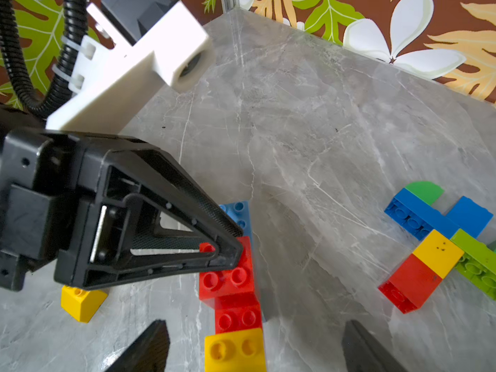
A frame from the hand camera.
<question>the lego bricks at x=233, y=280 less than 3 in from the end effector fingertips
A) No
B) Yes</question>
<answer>B</answer>
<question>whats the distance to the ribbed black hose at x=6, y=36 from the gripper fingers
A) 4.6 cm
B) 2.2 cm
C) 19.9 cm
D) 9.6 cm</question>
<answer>C</answer>
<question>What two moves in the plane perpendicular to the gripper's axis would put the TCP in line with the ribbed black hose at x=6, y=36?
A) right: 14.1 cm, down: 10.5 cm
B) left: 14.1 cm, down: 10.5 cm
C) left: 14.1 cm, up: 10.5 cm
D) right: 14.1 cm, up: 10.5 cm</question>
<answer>C</answer>
